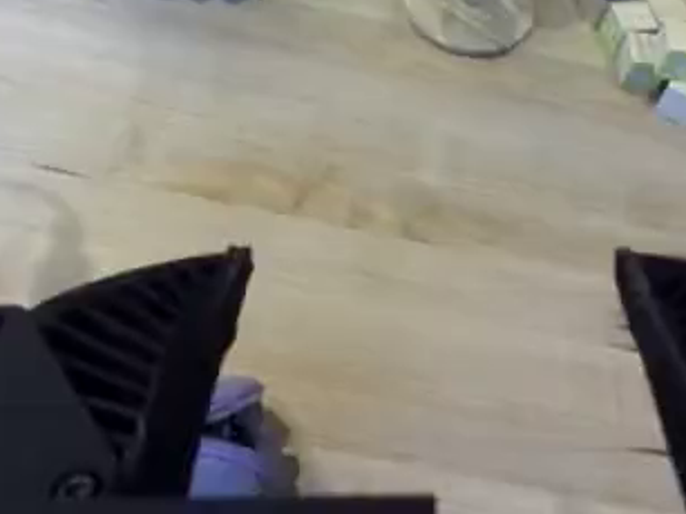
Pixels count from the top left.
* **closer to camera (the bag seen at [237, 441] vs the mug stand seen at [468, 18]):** the bag
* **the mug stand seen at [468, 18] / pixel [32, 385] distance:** 20.7 inches
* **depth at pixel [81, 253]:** 19.6 inches
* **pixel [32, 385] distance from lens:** 5.2 inches
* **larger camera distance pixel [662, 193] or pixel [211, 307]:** pixel [662, 193]
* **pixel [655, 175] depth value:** 21.6 inches
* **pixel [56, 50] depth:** 22.4 inches
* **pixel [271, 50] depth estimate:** 22.9 inches
